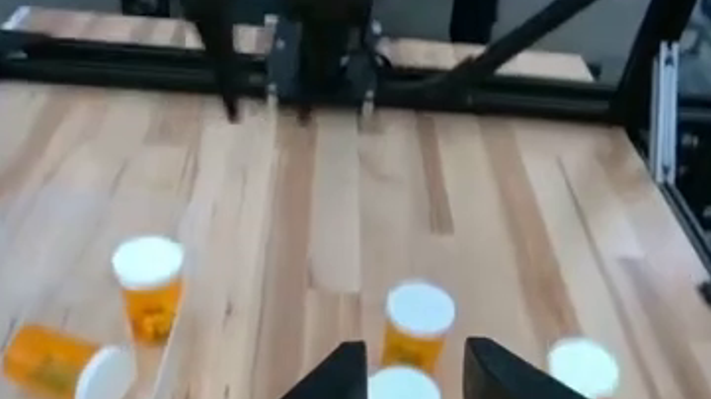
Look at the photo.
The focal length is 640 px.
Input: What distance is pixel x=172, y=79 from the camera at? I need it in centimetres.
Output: It's about 73.8 centimetres away.
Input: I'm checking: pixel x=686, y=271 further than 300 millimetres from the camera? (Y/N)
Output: Y.
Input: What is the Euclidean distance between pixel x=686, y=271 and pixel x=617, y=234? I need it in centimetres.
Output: Around 6.9 centimetres, point to point.
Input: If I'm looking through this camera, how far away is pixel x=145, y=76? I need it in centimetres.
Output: The camera is 73.6 centimetres from pixel x=145, y=76.
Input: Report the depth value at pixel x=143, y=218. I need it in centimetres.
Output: 56.3 centimetres from the camera.
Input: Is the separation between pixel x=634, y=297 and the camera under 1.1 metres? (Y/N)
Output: Y.
